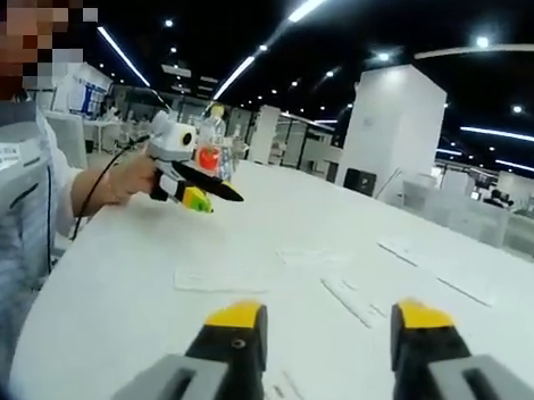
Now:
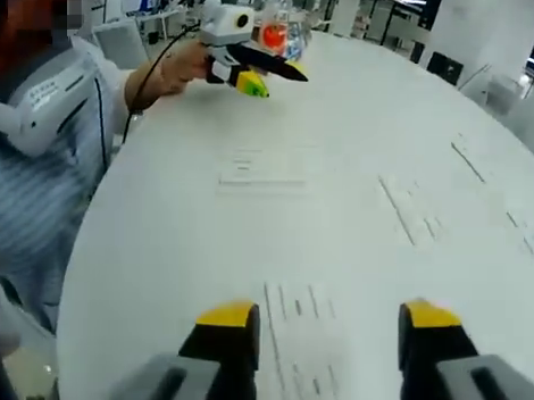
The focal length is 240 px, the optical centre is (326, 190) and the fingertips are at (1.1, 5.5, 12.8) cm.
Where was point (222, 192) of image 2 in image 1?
[176, 296]
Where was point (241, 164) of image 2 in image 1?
[193, 274]
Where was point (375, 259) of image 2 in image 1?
[336, 343]
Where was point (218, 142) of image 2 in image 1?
[167, 254]
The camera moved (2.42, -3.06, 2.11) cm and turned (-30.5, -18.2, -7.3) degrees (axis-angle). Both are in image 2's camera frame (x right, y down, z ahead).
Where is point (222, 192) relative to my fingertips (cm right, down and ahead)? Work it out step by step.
In image 1: (176, 296)
Lens distortion: too large to triangulate
Estimated depth ≈ 22.7 cm
Right of the camera ≈ -10.5 cm
Down from the camera ≈ 0.2 cm
From the fingertips = (right, down, depth) − fingertips = (-10.5, 0.2, 22.7) − (1.1, 5.5, 12.8) = (-11.6, -5.3, 9.9) cm
Between the fingers? no
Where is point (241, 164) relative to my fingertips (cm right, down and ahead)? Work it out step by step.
In image 1: (193, 274)
Lens distortion: too large to triangulate
Estimated depth ≈ 26.4 cm
Right of the camera ≈ -9.8 cm
Down from the camera ≈ -3.0 cm
From the fingertips = (right, down, depth) − fingertips = (-9.8, -3.0, 26.4) − (1.1, 5.5, 12.8) = (-10.9, -8.5, 13.6) cm
Between the fingers? no
